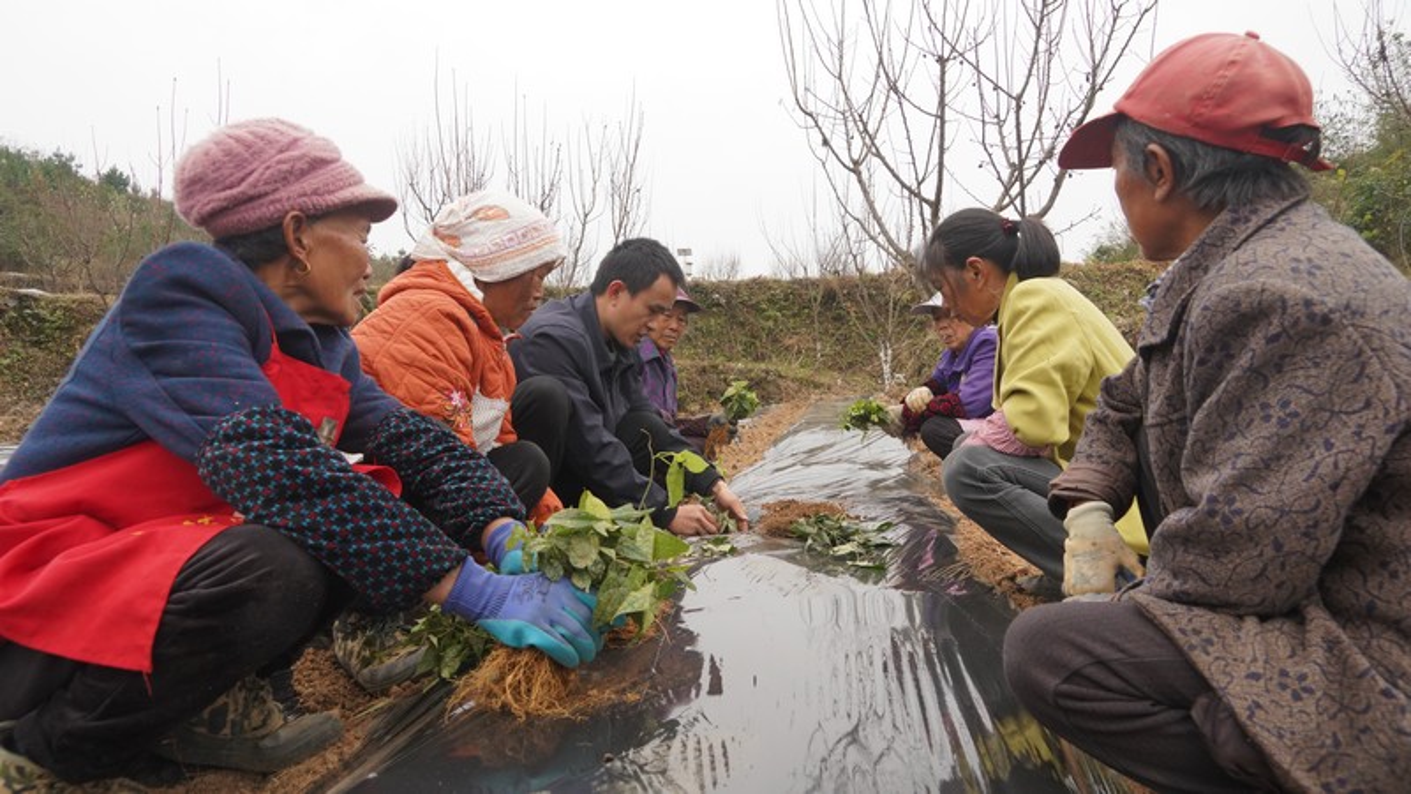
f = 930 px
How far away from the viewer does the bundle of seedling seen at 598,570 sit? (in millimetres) 1131 millimetres
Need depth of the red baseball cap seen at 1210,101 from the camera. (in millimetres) 919 millimetres
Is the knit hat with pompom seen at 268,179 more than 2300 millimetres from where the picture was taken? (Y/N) N
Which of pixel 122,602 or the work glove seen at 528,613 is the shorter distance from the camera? Pixel 122,602
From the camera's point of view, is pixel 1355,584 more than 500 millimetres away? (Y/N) Y
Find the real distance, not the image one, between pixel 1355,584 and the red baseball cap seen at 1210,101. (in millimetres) 472 millimetres
